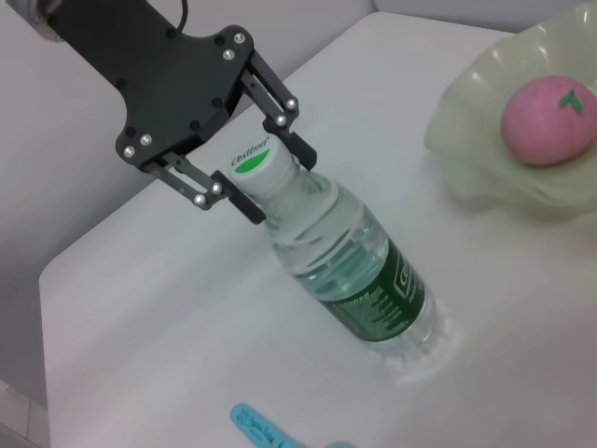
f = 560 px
Q1. Now determine: the point at 228,227 or the point at 522,172, which is farther from the camera?
A1. point at 228,227

Q2. How far into the scene is the point at 400,77, counting from the camera (centimetres)? Roughly is fine. Number only.
A2. 65

Q3. farther from camera: the point at 551,393 than the point at 20,132? True or false?
A3. false

Q4. Under 65 cm from the camera, the point at 43,420? True or false?
A4. false

Q5. How far is the point at 503,421 from me, looking through this camera (centimetres)? Roughly is fine. Number only.
A5. 32

Q6. Could you tell me how far apart the point at 228,227 and the point at 400,77 really are (centimetres)? Roughly is fine. Number only.
A6. 26

